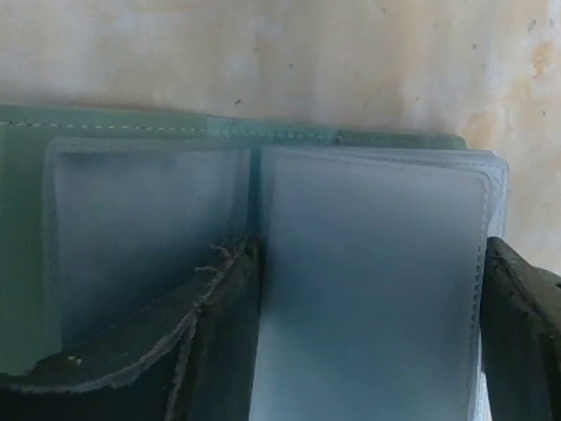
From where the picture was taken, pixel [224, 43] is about 147 mm away.
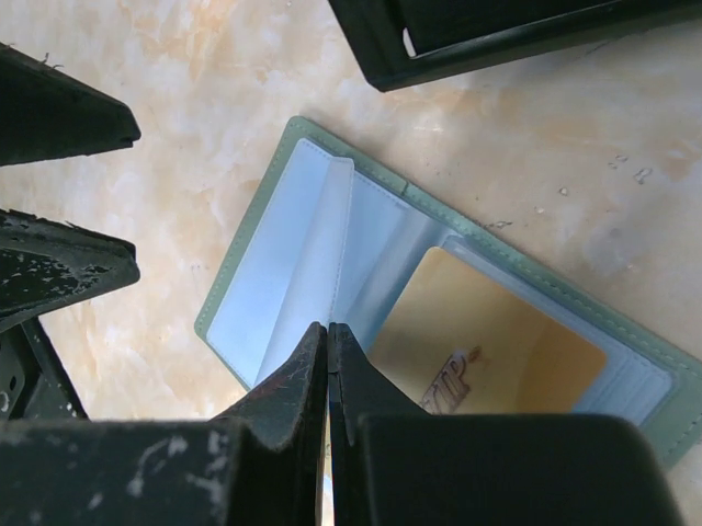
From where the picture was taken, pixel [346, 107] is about 172 mm away.
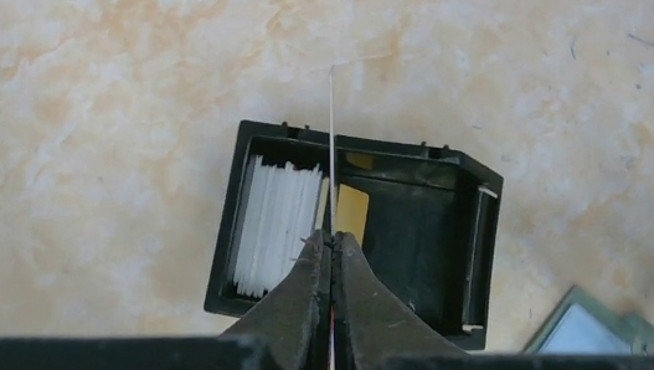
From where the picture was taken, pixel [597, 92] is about 411 mm away.
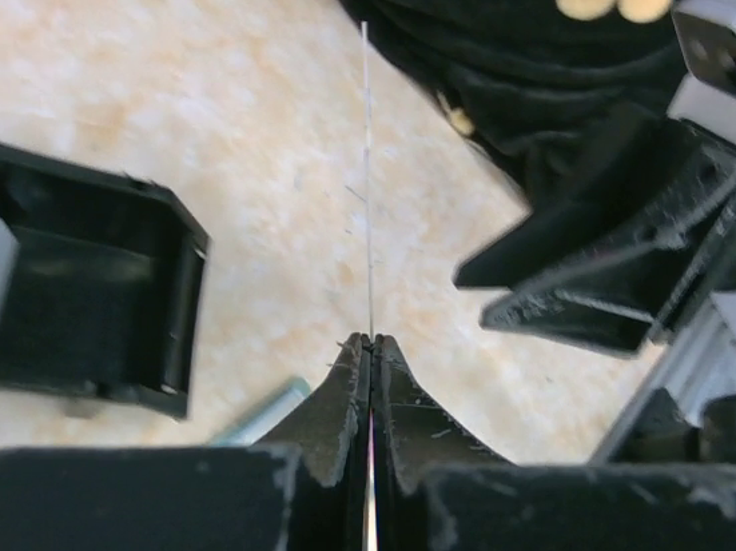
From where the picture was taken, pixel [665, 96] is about 543 mm away.
